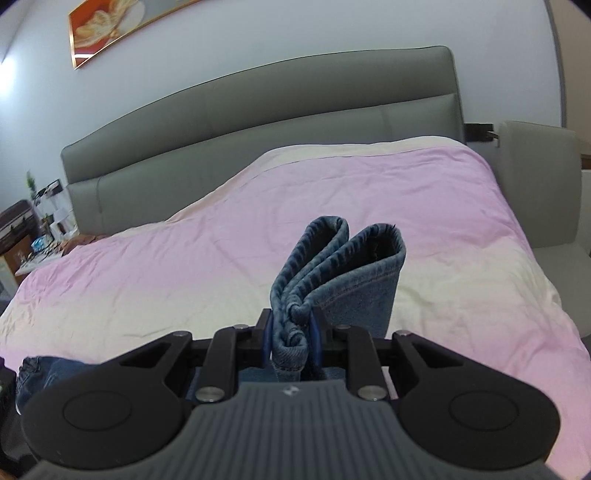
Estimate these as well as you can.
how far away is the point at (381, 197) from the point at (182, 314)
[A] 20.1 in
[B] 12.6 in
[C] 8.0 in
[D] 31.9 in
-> A
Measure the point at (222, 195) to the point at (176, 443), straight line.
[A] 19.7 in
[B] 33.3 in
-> B
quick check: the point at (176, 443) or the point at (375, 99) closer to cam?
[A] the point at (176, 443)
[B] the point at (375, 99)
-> A
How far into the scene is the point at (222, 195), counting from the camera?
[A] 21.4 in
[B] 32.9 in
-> B
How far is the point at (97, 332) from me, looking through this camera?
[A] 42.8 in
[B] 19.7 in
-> B
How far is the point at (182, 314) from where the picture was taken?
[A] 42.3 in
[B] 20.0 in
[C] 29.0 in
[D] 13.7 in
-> B
